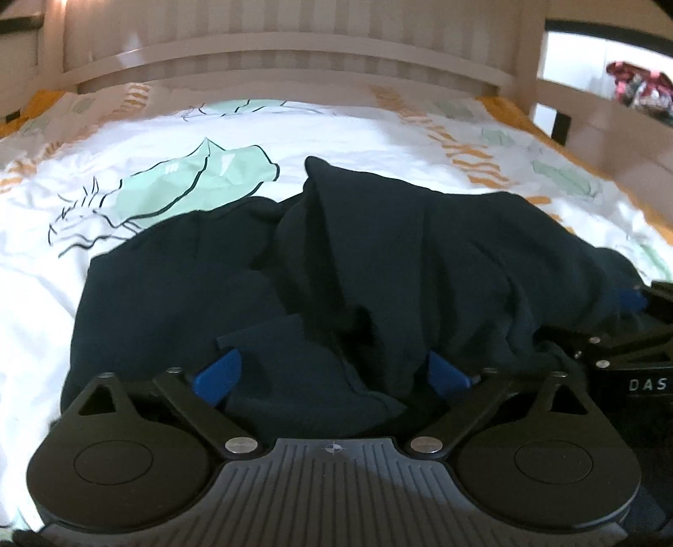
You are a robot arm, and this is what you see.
Of the two, the surface at (214,309) and the pale slatted headboard near (295,63), which one is farther back?
=> pale slatted headboard near (295,63)
Please compute the straight-line distance between the bed sheet near (337,131) and the surface at (378,102). Measure in centimetres. Number only.
=> 39.9
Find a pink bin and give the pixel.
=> not in frame
